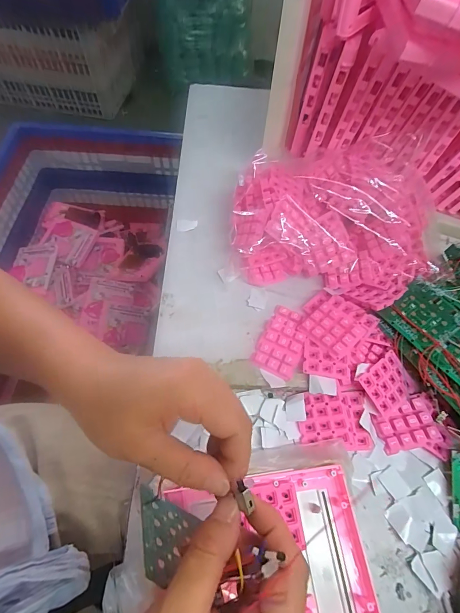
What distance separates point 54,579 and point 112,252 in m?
0.91

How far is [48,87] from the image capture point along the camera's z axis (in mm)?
1496

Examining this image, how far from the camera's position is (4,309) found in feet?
0.84

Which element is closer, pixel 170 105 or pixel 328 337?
pixel 328 337

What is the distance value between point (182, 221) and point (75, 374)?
0.31 m

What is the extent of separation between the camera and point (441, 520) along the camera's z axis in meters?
0.32

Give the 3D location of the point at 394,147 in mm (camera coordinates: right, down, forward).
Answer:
(220, -213, 432)

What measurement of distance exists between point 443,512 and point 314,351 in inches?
7.70

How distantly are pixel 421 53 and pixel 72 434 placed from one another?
0.54m

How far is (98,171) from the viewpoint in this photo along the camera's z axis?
3.470ft

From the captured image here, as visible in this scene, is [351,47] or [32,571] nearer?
[32,571]

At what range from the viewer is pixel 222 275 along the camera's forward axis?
42.5cm

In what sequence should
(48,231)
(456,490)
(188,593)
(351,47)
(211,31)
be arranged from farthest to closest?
(211,31), (48,231), (351,47), (456,490), (188,593)

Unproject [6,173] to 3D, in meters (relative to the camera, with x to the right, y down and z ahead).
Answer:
(-0.636, -0.377, 0.919)

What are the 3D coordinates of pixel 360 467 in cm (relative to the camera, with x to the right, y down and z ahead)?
(13.4, 16.5, 33.1)

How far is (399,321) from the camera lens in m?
0.38

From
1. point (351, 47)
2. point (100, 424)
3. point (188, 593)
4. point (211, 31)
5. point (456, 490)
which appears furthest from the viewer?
point (211, 31)

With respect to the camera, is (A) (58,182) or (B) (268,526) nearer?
(B) (268,526)

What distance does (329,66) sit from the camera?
16.41 inches

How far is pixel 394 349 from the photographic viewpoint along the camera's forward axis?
371 mm

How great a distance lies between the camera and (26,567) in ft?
0.68

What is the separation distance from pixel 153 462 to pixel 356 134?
0.46 metres

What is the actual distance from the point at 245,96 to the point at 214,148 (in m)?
0.14
